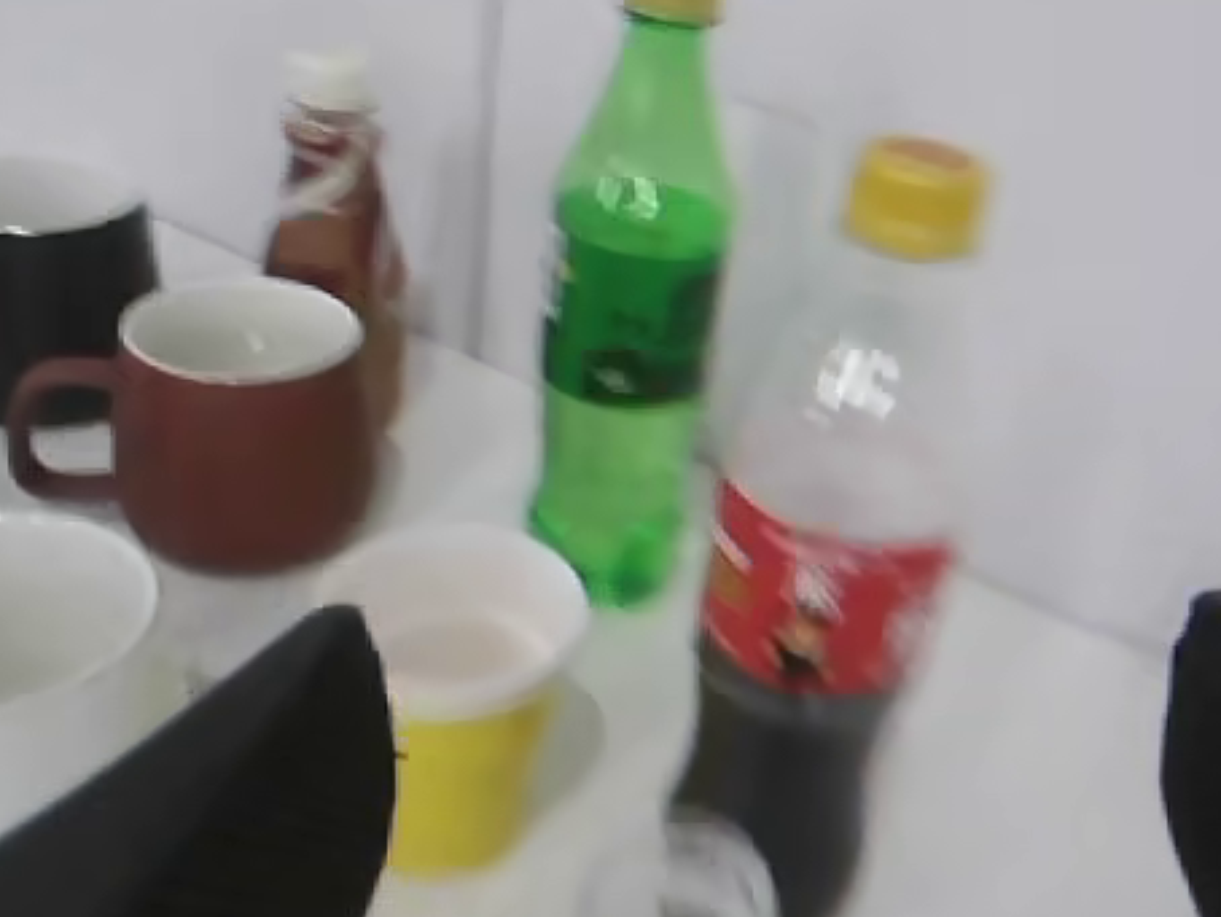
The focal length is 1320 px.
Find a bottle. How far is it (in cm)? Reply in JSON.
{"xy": [644, 184], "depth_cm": 41.8}
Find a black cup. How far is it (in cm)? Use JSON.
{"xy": [47, 256], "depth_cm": 51.4}
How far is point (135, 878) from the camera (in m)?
0.077
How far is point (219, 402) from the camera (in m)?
0.447
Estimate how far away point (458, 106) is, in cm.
58.3
